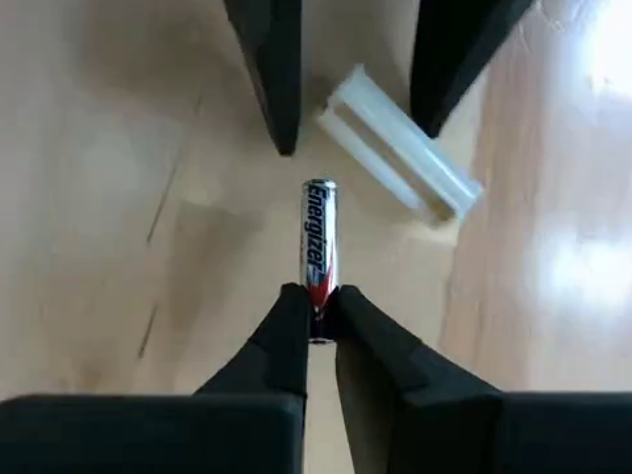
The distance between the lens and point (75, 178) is 118mm.
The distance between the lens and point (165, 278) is 125mm.
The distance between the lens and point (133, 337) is 122mm.
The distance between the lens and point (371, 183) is 142mm.
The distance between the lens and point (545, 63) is 159mm.
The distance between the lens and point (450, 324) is 150mm.
